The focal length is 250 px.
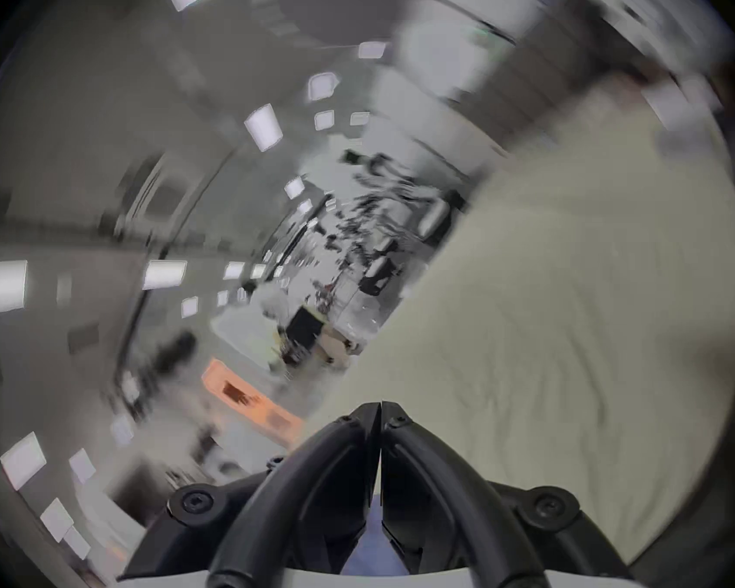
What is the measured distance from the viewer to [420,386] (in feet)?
1.901

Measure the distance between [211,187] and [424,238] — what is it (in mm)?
6464

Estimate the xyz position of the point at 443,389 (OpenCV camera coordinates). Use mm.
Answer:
(166, 209, 495)

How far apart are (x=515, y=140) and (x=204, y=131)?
622.0 cm

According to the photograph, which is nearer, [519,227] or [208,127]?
[519,227]

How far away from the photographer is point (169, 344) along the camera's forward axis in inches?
201.84

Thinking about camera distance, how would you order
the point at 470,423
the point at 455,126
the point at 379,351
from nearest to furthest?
the point at 470,423 → the point at 379,351 → the point at 455,126

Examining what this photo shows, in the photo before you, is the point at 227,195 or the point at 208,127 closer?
the point at 208,127

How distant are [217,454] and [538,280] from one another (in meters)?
2.928

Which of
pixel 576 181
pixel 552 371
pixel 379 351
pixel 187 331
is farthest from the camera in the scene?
pixel 187 331

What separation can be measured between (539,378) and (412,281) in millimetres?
2743

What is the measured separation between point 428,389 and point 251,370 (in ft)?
24.691

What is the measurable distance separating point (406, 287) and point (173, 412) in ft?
24.522

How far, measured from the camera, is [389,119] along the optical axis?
3063 millimetres

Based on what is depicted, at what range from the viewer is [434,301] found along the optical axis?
2.798 feet

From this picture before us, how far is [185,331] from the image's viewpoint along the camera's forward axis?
618.9 cm

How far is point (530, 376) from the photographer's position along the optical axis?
32.2cm

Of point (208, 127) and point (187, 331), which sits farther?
point (187, 331)

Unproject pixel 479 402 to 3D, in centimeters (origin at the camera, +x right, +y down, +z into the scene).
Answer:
(19.9, 19.4, 38.1)

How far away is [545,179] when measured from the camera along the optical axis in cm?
60.2

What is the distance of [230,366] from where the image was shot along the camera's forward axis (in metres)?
6.665

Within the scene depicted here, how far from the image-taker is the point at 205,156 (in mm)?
4695

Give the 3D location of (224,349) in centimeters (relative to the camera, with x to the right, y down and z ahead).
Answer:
(-437.2, 166.3, 660.4)
